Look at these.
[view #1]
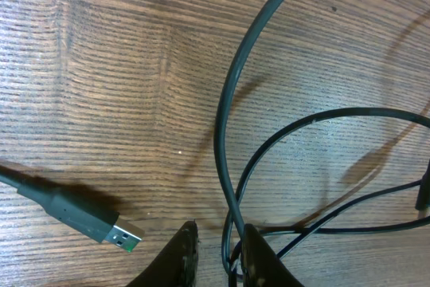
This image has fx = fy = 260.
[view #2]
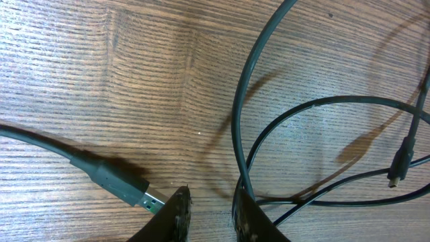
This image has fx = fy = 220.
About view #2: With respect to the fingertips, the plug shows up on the right side of the frame.
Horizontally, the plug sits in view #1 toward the left.
